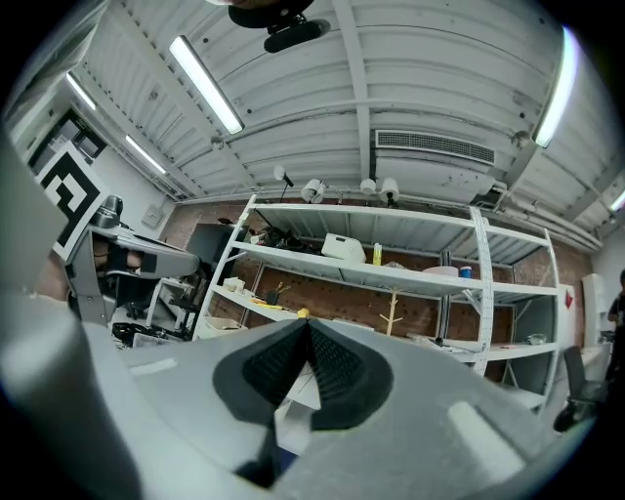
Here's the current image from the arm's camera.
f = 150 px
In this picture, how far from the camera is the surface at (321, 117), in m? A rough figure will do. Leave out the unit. 1.26
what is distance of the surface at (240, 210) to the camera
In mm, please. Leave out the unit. 2430
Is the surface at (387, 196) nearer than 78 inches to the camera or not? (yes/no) Yes.
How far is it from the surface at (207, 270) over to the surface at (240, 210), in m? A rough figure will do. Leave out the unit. 1.31
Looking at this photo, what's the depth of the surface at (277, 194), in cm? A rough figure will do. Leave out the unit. 218
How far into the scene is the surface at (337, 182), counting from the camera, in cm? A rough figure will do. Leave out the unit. 207
